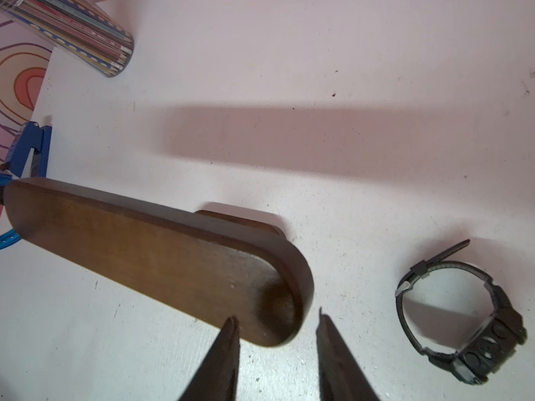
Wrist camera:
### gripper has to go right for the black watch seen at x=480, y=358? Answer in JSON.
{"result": true}

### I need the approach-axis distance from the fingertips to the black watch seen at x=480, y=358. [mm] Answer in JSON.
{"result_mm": 33}

